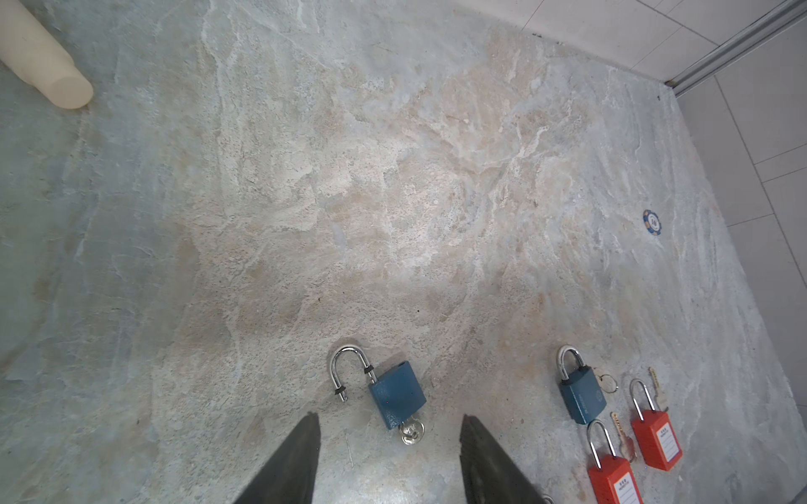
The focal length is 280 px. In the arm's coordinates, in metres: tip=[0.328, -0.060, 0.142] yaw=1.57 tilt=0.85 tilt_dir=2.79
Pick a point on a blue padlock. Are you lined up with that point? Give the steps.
Blue padlock: at (581, 391)
Where the gripper would land, going straight down: (320, 396)
Gap right in the image: about 0.264 m
Gap up in the image: about -0.005 m
Image right, in the arm's axes = (cos(yaw), sin(yaw)) = (cos(1.57), sin(1.57)) = (0.001, 1.000)
Image up, in the arm's axes = (-sin(yaw), cos(yaw)) = (-1.000, 0.001)
Move = gap right * image right + gap up * image up = 0.264 * (0.001, 1.000) + (-0.005) * (-1.000, 0.001) = (0.005, 0.264) m
New position = tip + move = (0.328, -0.060) + (0.005, 0.264) = (0.333, 0.204) m
Length of the move = sqrt(0.005^2 + 0.264^2) = 0.264 m
Lined up (within 0.02 m)? 0.264 >= 0.02, so no
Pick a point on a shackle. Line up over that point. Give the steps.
Shackle: at (357, 350)
Where the gripper would land, going straight down: (320, 396)
Gap right in the image: about 0.025 m
Gap up in the image: about 0.031 m
Image right, in the arm's axes = (cos(yaw), sin(yaw)) = (cos(1.57), sin(1.57)) = (0.001, 1.000)
Image up, in the arm's axes = (-sin(yaw), cos(yaw)) = (-1.000, 0.001)
Move = gap right * image right + gap up * image up = 0.025 * (0.001, 1.000) + 0.031 * (-1.000, 0.001) = (-0.031, 0.025) m
New position = tip + move = (0.328, -0.060) + (-0.031, 0.025) = (0.297, -0.035) m
Length of the move = sqrt((-0.031)^2 + 0.025^2) = 0.040 m
Lined up already (within 0.02 m)? 0.040 >= 0.02, so no
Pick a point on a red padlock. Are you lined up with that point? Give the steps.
Red padlock: at (662, 454)
Where the gripper would land, going straight down: (320, 396)
Gap right in the image: about 0.373 m
Gap up in the image: about -0.068 m
Image right, in the arm's axes = (cos(yaw), sin(yaw)) = (cos(1.57), sin(1.57)) = (0.001, 1.000)
Image up, in the arm's axes = (-sin(yaw), cos(yaw)) = (-1.000, 0.001)
Move = gap right * image right + gap up * image up = 0.373 * (0.001, 1.000) + (-0.068) * (-1.000, 0.001) = (0.068, 0.373) m
New position = tip + move = (0.328, -0.060) + (0.068, 0.373) = (0.396, 0.313) m
Length of the move = sqrt(0.068^2 + 0.373^2) = 0.379 m
Lined up (within 0.02 m)? 0.379 >= 0.02, so no
